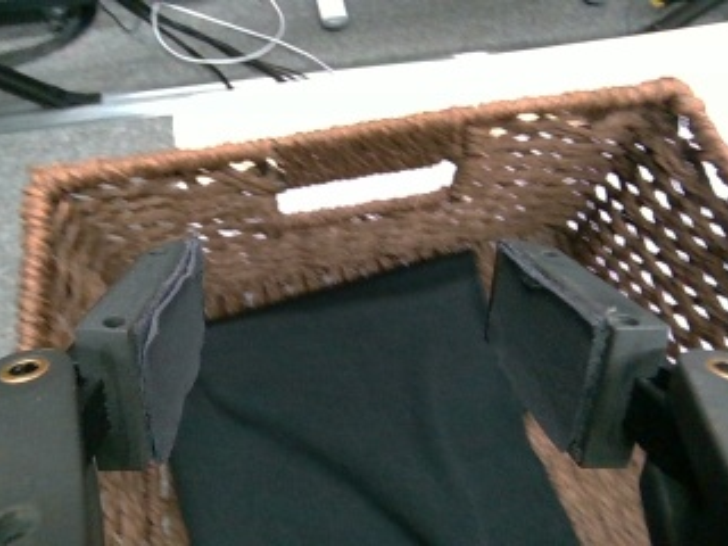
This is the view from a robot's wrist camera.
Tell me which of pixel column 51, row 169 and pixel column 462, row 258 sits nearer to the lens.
pixel column 51, row 169
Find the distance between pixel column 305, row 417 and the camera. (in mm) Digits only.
242
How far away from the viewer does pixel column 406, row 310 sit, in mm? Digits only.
268
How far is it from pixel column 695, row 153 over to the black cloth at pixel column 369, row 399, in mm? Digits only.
175
